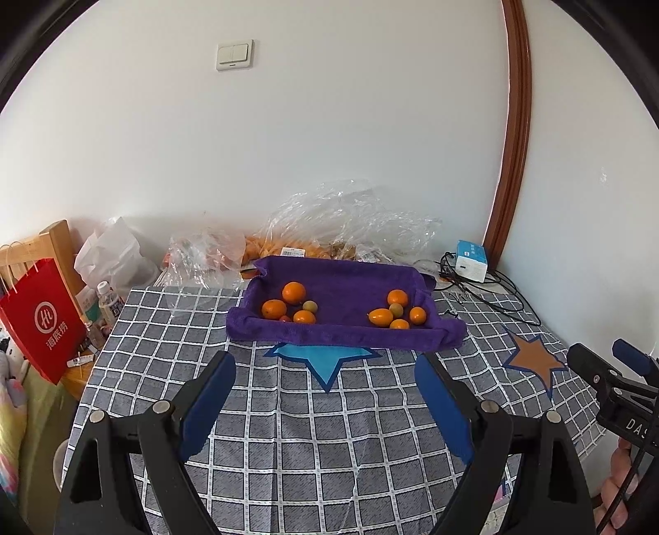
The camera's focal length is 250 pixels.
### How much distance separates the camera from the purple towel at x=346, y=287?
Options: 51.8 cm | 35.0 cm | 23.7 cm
51.8 cm

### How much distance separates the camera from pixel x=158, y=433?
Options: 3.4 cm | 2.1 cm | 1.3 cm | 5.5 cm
5.5 cm

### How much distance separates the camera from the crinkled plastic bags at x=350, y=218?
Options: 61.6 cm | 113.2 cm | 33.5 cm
61.6 cm

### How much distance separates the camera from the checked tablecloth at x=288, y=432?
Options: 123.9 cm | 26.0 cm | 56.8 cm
26.0 cm

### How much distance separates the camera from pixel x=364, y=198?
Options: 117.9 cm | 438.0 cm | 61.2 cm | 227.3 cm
61.2 cm

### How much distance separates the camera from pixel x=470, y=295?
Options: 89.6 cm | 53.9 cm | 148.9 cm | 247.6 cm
53.9 cm

